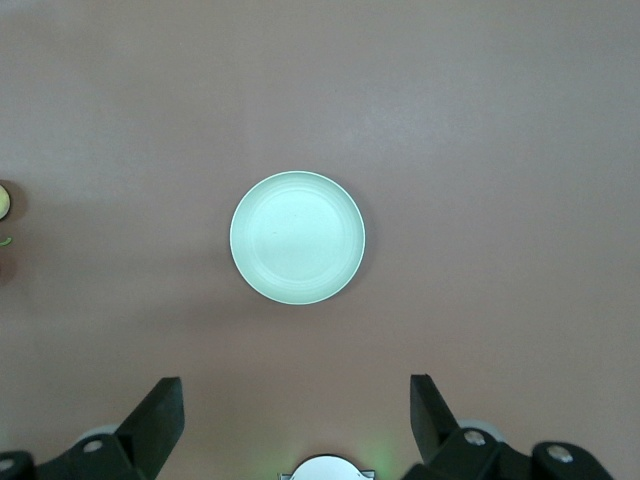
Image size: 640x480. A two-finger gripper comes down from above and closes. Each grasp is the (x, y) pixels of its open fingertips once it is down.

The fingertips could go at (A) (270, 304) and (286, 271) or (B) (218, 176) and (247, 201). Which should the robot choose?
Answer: A

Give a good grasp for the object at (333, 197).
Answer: [[309, 268], [312, 312]]

